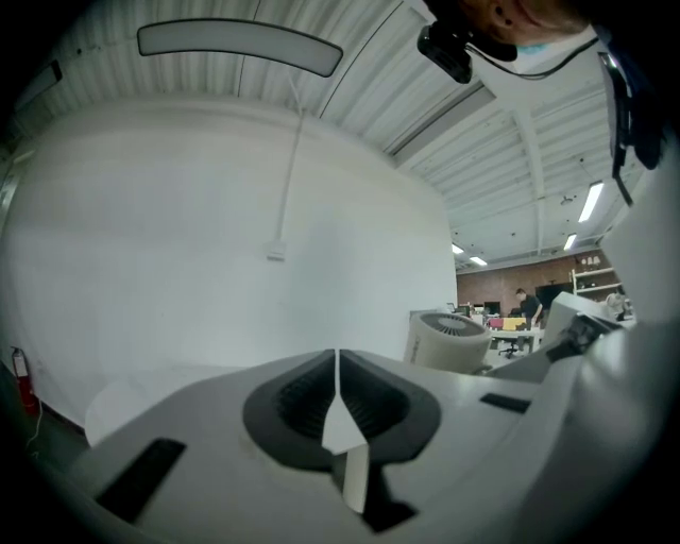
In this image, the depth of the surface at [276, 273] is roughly 77.5cm.
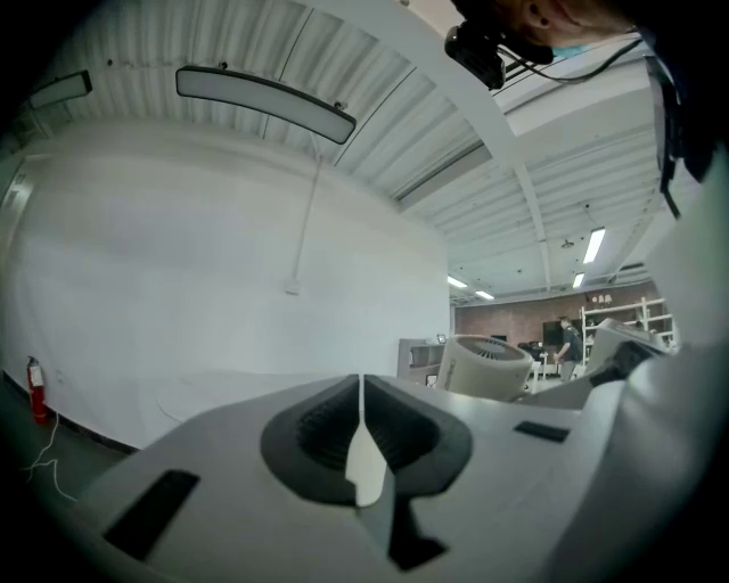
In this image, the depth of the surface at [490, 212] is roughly 185.3cm.
